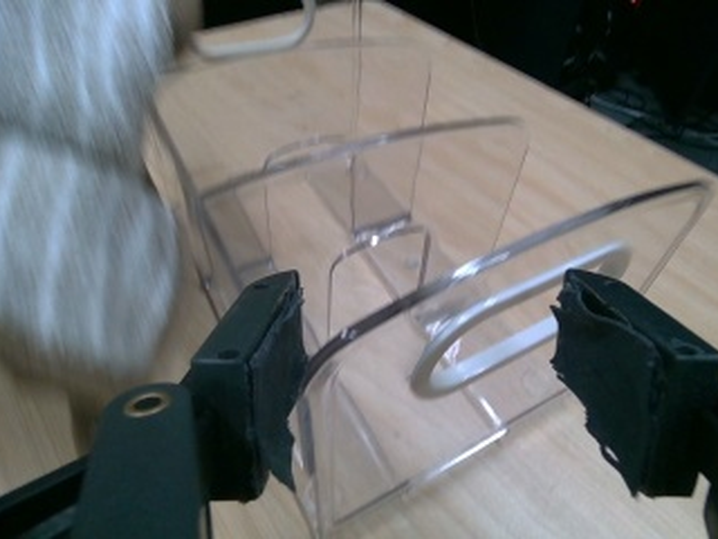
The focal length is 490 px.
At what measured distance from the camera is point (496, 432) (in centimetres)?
23.7

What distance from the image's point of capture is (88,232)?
164 millimetres

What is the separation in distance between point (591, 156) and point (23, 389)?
42.6cm

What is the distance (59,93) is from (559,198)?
323 mm

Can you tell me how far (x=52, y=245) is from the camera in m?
0.158

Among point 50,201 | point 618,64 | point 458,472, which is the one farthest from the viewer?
point 618,64

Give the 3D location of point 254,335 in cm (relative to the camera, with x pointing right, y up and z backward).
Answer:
(-1.6, -1.0, -7.6)

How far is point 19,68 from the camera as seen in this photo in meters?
0.157

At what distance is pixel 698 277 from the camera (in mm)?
315

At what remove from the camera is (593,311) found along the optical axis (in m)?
0.085

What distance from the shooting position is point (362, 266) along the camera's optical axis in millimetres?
297

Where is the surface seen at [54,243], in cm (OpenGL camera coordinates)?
(-9.5, 0.8, -15.9)

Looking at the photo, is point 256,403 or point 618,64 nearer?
point 256,403

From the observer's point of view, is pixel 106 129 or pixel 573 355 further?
pixel 106 129

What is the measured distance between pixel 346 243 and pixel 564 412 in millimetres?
156

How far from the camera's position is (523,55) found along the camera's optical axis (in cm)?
156.9

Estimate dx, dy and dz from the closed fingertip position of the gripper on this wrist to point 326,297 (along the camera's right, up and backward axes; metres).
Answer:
(-0.034, -0.010, -0.173)

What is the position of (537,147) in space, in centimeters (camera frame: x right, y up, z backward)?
(15.4, 10.6, -41.2)

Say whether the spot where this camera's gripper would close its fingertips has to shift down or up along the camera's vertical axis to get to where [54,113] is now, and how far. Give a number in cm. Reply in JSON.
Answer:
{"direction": "up", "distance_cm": 5.7}

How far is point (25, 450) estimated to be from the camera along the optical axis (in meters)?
0.226

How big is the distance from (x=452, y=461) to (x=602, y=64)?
1.994 m

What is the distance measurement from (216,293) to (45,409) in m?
0.094

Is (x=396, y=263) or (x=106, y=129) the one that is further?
(x=396, y=263)

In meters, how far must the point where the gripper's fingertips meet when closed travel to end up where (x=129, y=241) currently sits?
0.114

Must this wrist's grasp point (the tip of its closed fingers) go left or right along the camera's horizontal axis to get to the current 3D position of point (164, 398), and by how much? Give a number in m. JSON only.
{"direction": "left", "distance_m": 0.042}

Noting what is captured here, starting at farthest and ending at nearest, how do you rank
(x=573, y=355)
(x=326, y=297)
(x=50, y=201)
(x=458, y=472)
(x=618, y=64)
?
(x=618, y=64)
(x=326, y=297)
(x=458, y=472)
(x=50, y=201)
(x=573, y=355)

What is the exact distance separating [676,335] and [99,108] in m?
0.176
